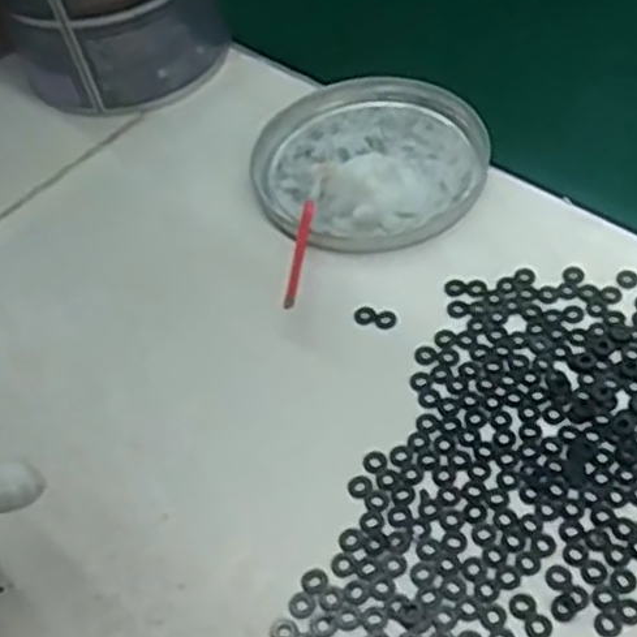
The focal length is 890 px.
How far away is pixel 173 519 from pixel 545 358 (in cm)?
18.1

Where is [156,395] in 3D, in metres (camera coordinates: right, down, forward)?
(-0.075, 0.037, 0.427)

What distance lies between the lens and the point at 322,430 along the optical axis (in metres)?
0.40

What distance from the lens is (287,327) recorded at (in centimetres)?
43.3

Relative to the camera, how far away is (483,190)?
481 millimetres

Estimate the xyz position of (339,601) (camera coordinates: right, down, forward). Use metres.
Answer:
(0.008, 0.111, 0.345)

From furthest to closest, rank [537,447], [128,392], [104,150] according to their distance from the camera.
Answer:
[104,150], [128,392], [537,447]

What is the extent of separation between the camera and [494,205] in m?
0.47

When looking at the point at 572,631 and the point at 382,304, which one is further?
the point at 382,304

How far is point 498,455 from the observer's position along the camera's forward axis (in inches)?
14.86

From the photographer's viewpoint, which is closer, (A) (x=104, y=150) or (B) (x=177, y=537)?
(B) (x=177, y=537)

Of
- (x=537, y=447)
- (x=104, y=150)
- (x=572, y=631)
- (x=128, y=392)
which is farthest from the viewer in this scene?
(x=104, y=150)

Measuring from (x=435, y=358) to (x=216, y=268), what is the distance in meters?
0.13

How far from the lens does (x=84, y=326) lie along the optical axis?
463mm

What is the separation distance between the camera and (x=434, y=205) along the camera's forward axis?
0.48m

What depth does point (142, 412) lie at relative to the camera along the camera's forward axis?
0.42 m

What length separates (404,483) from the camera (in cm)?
37.5

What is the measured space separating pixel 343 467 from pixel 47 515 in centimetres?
12.8

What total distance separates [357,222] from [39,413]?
0.604 ft

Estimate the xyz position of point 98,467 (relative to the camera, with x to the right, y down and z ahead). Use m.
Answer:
(-0.096, 0.066, 0.404)

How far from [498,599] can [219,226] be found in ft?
0.83

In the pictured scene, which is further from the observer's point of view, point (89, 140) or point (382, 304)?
point (89, 140)

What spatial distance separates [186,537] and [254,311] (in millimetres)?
116
